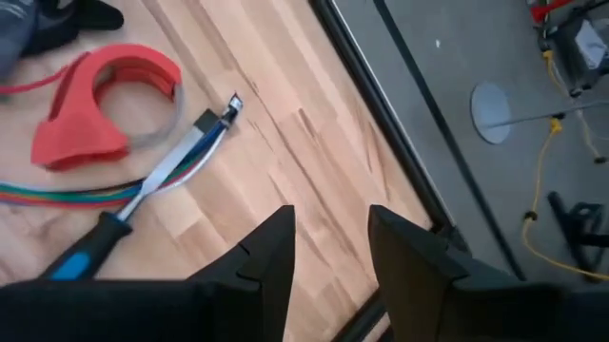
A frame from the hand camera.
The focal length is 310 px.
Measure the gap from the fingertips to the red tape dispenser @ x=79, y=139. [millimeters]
233
